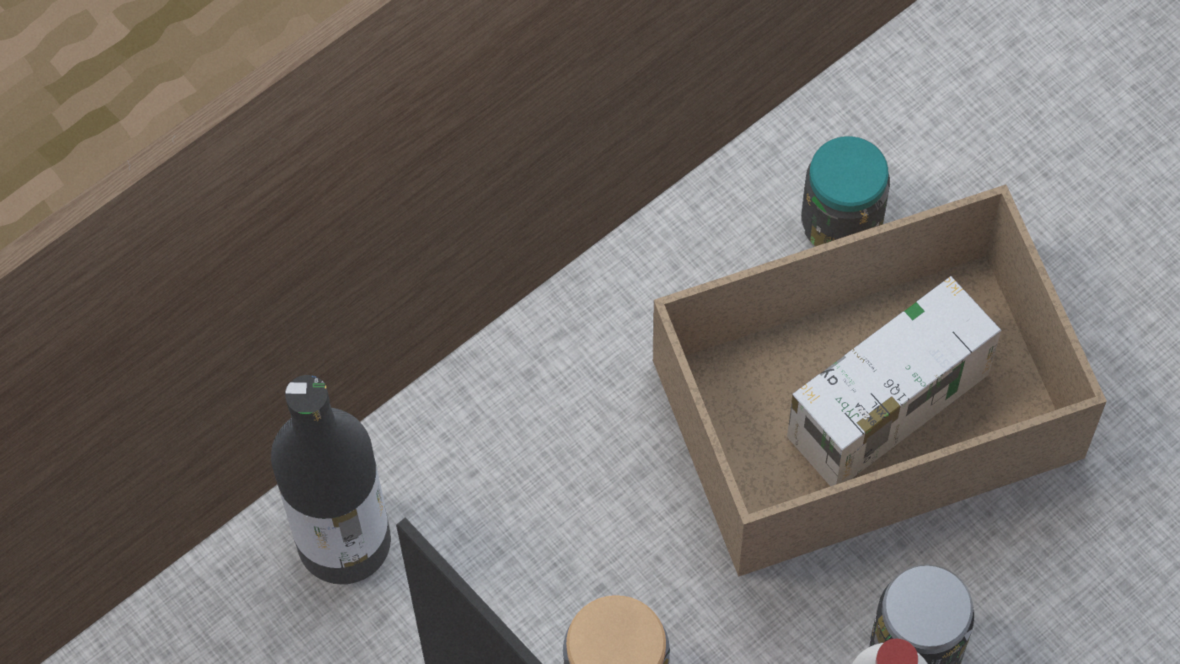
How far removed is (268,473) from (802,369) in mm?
718

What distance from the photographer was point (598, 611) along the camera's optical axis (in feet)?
7.298

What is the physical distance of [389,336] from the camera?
9.472ft

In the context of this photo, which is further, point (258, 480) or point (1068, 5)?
point (258, 480)

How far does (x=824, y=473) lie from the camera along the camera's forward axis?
7.801ft

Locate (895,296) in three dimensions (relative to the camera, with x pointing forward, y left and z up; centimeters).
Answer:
(245.4, -25.4, 3.0)

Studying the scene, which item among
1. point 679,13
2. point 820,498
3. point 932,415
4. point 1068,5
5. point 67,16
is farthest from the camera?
point 67,16

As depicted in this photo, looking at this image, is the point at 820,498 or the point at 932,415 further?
the point at 932,415

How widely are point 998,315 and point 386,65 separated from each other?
0.547 meters

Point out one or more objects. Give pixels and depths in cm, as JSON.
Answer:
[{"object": "bottle", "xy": [329, 487], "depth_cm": 218.1}]

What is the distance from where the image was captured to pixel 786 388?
242.1cm

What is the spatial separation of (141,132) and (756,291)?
1.114m

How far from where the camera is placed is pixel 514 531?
2377 mm

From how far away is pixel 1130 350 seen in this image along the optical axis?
2434 millimetres

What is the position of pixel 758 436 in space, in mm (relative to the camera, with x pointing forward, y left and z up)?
(2404, -137, -85)

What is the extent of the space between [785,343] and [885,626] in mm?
301

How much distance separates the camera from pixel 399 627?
234.5cm

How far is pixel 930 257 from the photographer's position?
2428mm
